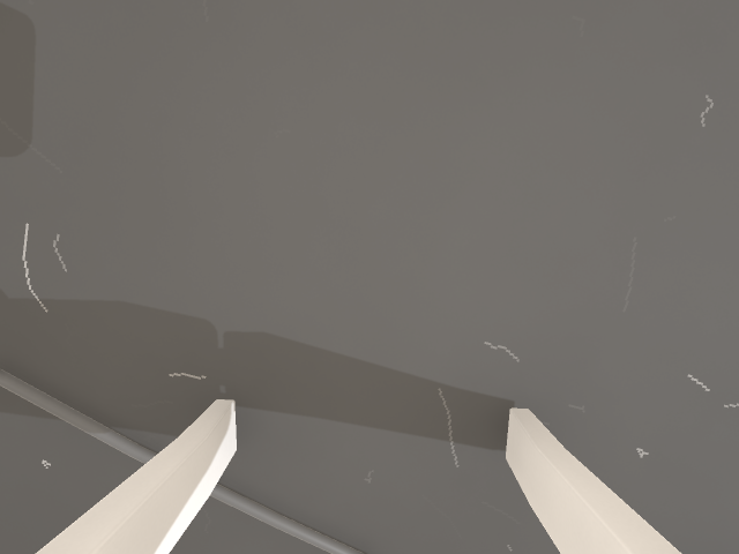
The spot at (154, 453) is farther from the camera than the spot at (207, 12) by 2.4 cm.
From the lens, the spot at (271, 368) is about 13.3 cm away.
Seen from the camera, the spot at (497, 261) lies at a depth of 12.6 cm.
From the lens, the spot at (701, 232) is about 12.3 cm away.
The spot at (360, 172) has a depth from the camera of 12.1 cm.
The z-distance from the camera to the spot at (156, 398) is 13.6 cm.
